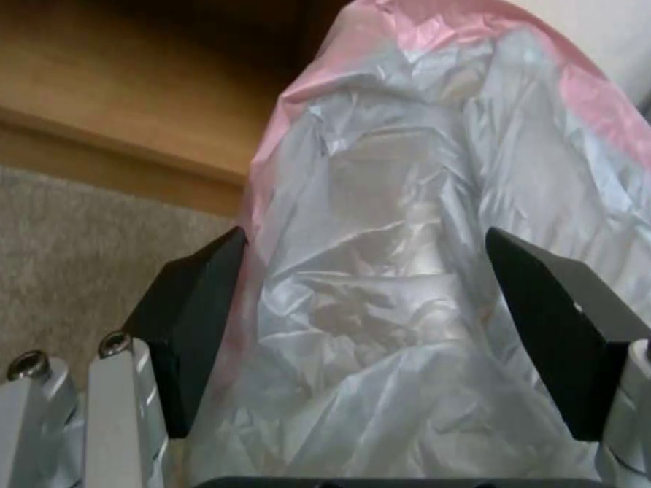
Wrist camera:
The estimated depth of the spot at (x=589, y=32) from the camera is 71cm.
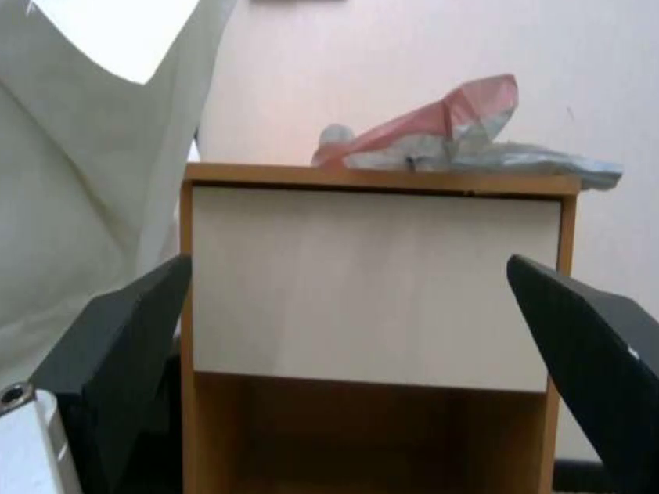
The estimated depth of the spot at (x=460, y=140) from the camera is 33cm.
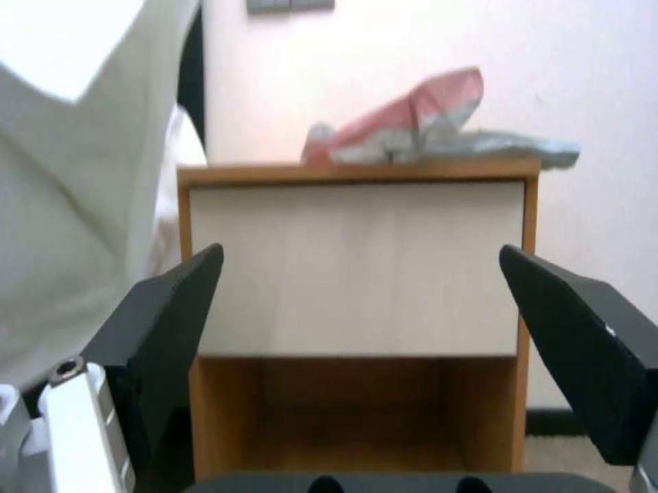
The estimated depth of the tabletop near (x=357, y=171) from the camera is 34cm.
